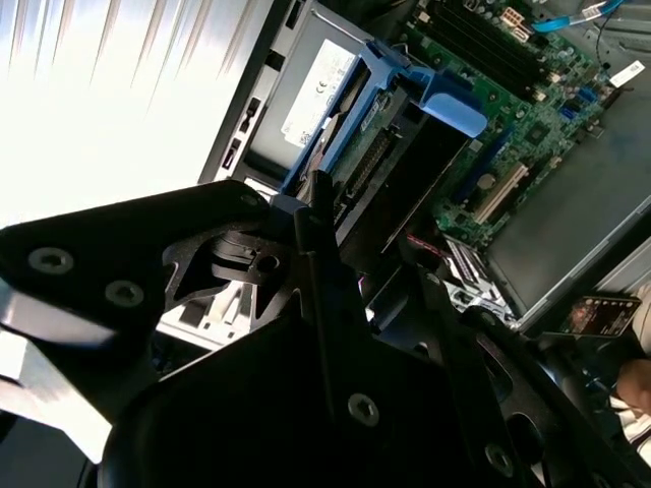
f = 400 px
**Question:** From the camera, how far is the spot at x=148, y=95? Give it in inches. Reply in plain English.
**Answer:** Measured from the camera, the spot at x=148, y=95 is 11in away.

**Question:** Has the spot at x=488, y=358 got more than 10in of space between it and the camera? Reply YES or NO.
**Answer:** NO

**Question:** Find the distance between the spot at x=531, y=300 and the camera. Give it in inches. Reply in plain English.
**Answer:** The depth of the spot at x=531, y=300 is 17in.

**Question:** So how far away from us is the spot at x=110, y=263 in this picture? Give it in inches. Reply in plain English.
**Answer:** The camera's distance to the spot at x=110, y=263 comes out to 3in.

